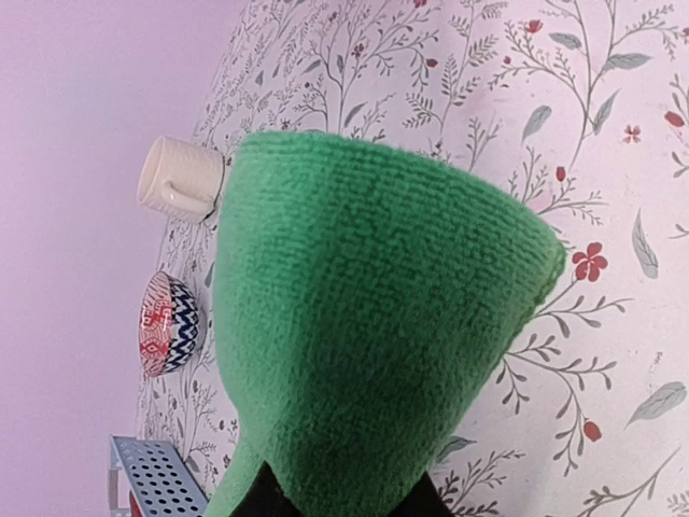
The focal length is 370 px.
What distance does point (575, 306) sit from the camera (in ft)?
0.479

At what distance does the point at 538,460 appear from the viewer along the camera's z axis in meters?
0.139

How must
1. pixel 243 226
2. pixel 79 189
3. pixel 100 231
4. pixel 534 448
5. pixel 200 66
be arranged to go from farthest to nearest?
pixel 200 66 → pixel 100 231 → pixel 79 189 → pixel 534 448 → pixel 243 226

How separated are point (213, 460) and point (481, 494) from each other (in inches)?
11.37

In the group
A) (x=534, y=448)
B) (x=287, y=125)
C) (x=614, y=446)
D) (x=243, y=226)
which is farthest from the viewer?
(x=287, y=125)

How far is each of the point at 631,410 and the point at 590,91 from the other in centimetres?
16.1

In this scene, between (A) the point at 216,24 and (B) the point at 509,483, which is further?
(A) the point at 216,24

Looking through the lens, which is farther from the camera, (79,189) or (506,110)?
(79,189)

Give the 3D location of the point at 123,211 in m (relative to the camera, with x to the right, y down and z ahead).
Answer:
(-0.344, -0.066, 0.508)

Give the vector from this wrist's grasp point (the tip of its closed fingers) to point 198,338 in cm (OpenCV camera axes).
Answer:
(-15.9, 4.3, 28.6)

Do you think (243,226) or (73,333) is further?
(73,333)

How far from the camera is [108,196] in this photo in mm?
488

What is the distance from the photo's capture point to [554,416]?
0.140m

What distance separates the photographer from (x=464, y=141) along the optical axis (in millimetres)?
207

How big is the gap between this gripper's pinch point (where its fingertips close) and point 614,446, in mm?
127

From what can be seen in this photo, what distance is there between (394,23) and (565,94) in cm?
17.5

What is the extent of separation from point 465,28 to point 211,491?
1.615 feet

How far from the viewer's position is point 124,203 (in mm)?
508

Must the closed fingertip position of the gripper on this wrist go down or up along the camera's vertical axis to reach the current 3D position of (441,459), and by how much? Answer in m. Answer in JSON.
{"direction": "down", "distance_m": 0.061}

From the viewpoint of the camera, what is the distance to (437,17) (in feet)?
0.790

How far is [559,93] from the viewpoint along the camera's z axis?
6.56 inches

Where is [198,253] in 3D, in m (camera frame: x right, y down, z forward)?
(-0.180, 0.000, 0.440)

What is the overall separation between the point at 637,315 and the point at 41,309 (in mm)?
661

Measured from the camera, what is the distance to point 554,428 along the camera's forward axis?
0.454 feet

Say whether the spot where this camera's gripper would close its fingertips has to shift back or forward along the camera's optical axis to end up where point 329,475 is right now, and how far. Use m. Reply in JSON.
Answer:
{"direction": "back", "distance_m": 0.038}

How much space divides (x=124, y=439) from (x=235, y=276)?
45.4 centimetres

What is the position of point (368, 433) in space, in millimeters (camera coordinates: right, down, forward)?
(5, 29, 55)
